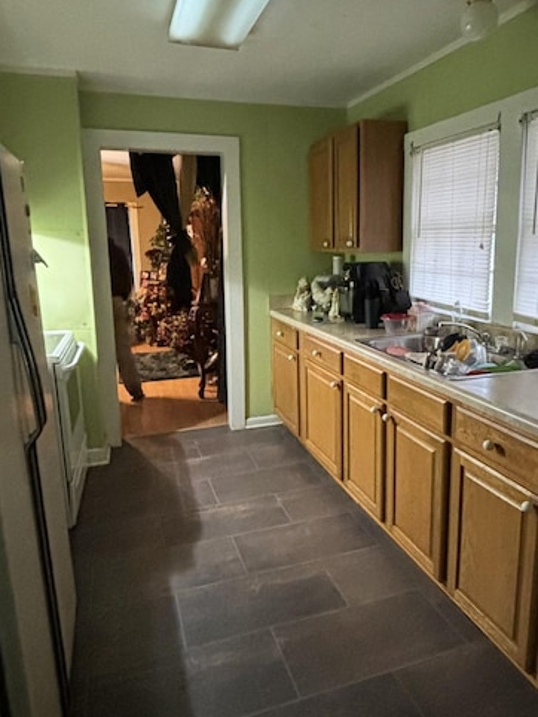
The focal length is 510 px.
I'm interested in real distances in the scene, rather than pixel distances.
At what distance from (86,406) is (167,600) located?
1721 millimetres

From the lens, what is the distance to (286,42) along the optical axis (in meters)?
2.53

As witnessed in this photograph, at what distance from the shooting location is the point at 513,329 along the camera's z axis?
2356 mm

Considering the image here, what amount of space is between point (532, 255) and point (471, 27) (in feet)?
3.26

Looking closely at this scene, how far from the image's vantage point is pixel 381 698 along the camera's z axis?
1648mm

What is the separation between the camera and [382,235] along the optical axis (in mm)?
3170

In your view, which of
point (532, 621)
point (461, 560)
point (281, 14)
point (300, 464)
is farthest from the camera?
point (300, 464)

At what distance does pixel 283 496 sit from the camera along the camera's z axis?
2.96 meters

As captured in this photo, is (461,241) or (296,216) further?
(296,216)

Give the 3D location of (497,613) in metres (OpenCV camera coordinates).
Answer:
(0.77, 0.84, 1.68)

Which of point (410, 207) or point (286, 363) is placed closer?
point (410, 207)

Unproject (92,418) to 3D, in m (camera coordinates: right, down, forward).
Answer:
(-1.18, 0.40, 3.55)

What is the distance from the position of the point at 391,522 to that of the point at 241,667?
0.88m

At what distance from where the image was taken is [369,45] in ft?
8.45

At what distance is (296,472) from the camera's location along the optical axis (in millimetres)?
3268

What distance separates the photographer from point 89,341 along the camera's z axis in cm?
340

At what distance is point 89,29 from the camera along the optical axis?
2.42 metres

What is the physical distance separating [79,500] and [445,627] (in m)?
2.03

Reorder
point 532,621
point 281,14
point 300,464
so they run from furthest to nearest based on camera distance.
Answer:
point 300,464, point 281,14, point 532,621

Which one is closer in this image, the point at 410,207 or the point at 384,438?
the point at 384,438

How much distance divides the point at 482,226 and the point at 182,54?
1.86 m

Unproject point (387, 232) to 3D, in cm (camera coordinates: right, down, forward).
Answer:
(77, -81, 318)

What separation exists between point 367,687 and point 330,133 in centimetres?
316
